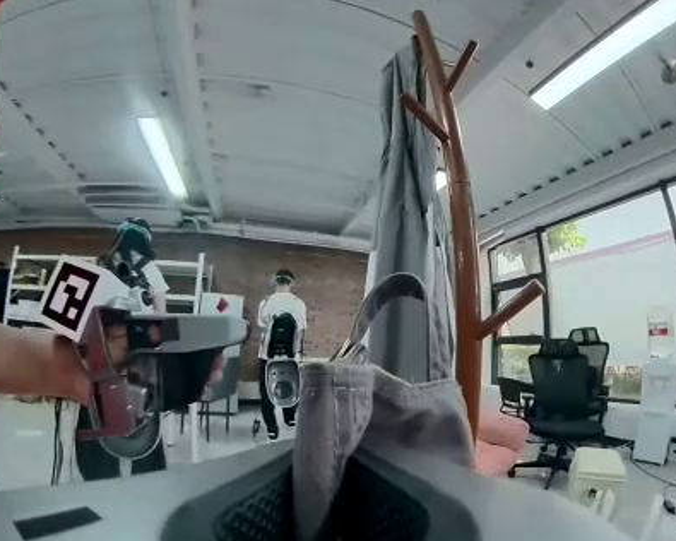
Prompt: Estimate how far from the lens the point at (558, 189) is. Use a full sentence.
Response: The point at (558, 189) appears at a camera distance of 265.4 cm.

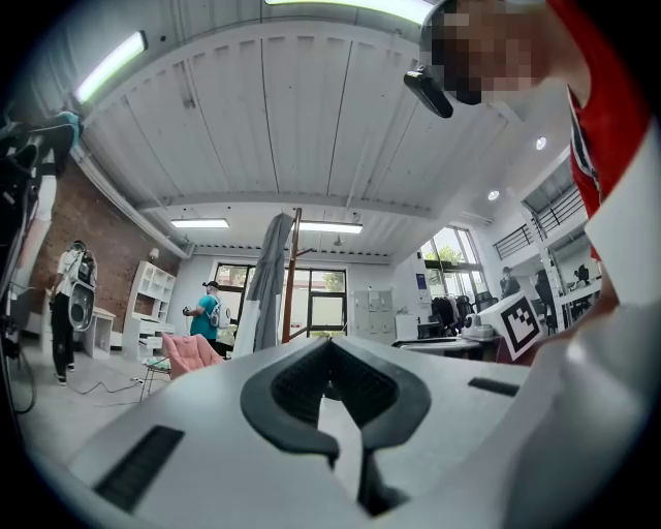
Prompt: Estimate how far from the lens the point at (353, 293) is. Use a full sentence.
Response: The point at (353, 293) appears at a camera distance of 340.5 cm.

